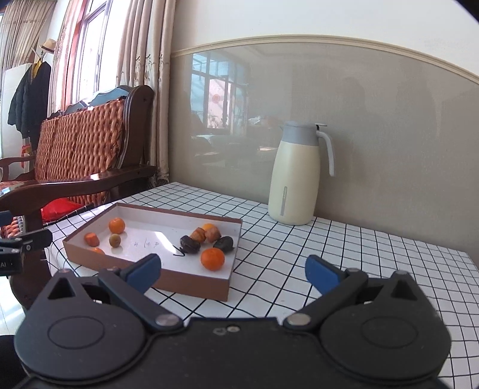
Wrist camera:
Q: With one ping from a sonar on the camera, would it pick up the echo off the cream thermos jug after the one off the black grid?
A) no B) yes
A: B) yes
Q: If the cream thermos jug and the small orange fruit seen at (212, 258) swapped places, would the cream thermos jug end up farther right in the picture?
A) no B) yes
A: A) no
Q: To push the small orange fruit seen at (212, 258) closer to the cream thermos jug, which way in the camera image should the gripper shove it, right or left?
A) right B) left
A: A) right
